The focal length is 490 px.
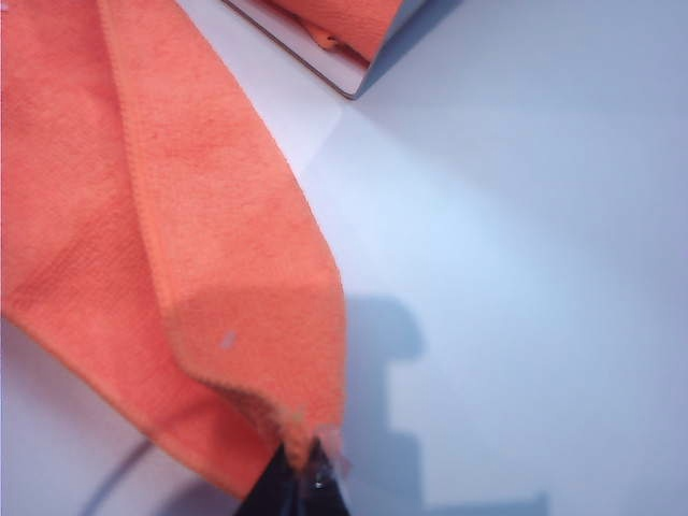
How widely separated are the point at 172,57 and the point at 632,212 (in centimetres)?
23.0

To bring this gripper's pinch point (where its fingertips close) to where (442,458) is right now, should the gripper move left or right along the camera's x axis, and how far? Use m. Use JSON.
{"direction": "right", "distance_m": 0.048}

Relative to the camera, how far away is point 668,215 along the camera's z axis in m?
0.257

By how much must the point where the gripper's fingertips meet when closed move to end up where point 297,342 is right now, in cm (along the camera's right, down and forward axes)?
(-0.8, -1.0, 5.6)

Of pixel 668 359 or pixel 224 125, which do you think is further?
pixel 668 359

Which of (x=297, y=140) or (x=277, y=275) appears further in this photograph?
(x=297, y=140)

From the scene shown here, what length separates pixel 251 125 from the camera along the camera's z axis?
193 mm

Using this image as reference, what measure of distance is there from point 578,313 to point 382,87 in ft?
0.476

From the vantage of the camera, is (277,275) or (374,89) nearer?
(277,275)

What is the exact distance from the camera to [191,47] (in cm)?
20.2

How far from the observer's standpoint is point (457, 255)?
230mm

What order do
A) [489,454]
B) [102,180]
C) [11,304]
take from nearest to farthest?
1. [11,304]
2. [102,180]
3. [489,454]

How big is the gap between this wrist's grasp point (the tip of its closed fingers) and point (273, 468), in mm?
12

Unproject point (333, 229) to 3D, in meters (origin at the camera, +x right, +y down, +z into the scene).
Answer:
(-0.007, -0.012, 0.221)

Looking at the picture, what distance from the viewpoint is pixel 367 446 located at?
0.202 m

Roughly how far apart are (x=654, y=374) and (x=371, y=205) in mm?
157

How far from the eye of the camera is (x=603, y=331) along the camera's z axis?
0.767 feet

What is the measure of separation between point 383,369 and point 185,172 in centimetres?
11.3

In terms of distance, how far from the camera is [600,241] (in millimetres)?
246

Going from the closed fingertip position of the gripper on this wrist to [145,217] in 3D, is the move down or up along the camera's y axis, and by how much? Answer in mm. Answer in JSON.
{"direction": "up", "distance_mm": 50}

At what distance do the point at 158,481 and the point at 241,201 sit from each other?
0.111m

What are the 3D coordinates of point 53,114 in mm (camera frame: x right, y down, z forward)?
(-110, -52, 181)

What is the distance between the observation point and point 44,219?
0.534ft

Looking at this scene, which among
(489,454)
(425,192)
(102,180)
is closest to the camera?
(102,180)

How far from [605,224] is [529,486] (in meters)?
0.132

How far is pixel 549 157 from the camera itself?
0.825 ft

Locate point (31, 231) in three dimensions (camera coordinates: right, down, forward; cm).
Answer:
(-10.4, -0.8, 16.0)
